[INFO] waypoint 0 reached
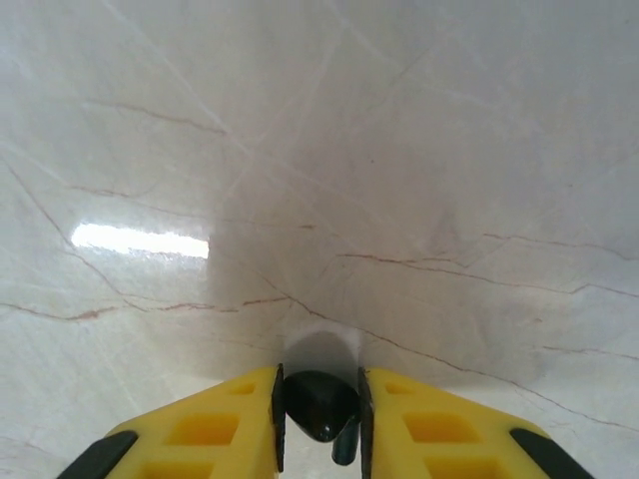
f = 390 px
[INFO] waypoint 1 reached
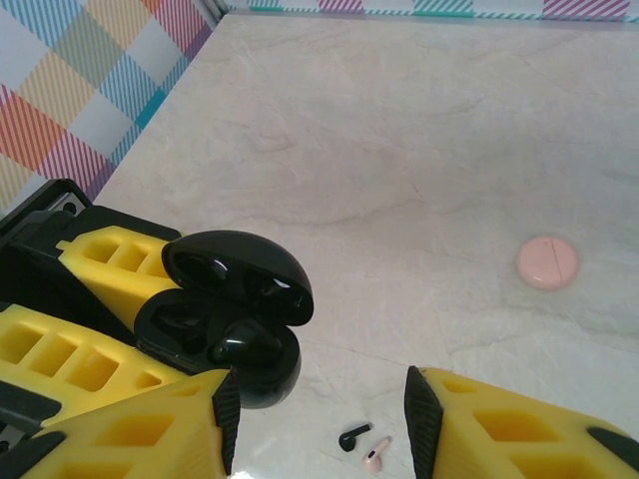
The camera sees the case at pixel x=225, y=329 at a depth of 0.108 metres.
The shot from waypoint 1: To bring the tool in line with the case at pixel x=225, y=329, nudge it left.
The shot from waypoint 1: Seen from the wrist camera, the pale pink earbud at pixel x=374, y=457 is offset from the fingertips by 0.052 metres to the right.
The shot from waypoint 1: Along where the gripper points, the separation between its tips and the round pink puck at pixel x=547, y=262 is 0.245 metres.
